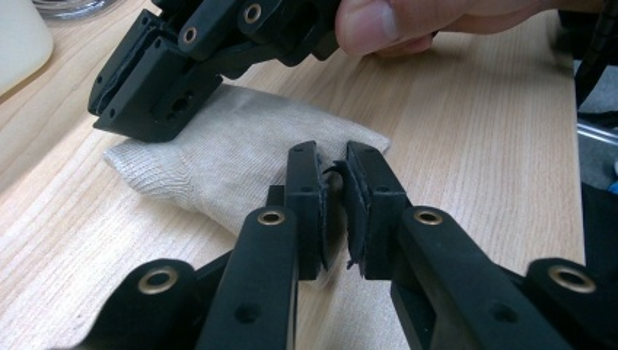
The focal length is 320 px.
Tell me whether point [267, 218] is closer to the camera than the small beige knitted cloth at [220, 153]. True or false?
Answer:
True.
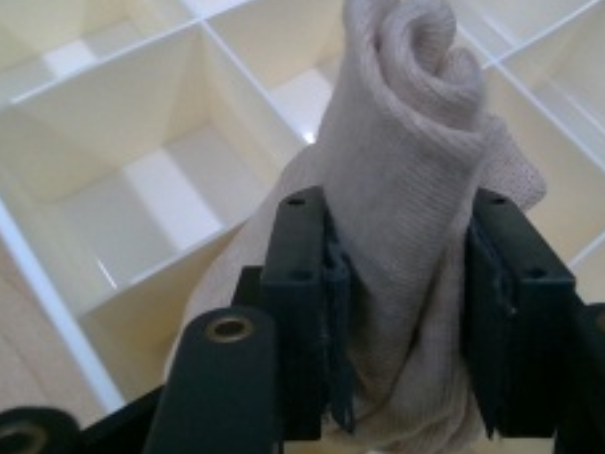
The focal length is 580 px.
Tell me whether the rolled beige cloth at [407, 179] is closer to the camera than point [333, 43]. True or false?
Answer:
True.
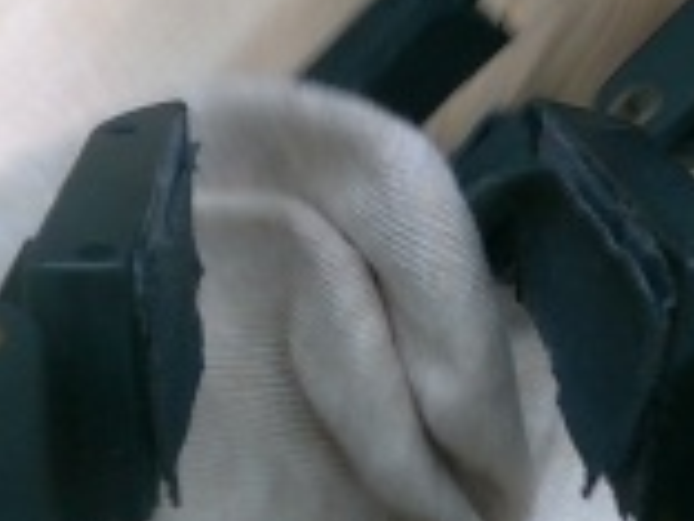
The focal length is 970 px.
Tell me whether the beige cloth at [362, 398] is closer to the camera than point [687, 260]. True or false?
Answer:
False.
